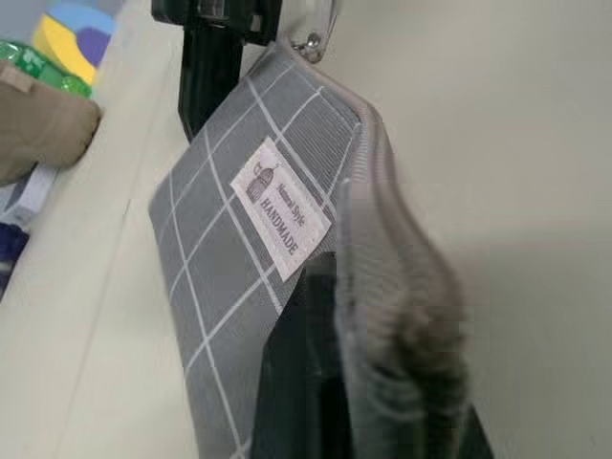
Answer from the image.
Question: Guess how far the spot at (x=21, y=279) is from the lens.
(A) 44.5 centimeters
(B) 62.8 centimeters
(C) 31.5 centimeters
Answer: A

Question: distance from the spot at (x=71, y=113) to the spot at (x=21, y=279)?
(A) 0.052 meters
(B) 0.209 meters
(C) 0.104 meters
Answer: B

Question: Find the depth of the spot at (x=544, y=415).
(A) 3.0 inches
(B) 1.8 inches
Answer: A

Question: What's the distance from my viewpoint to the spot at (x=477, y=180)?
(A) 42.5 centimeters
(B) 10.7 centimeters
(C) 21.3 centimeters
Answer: B

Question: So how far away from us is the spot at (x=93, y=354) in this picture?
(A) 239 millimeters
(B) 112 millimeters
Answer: A

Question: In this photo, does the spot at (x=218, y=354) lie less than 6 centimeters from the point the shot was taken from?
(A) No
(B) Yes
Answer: A

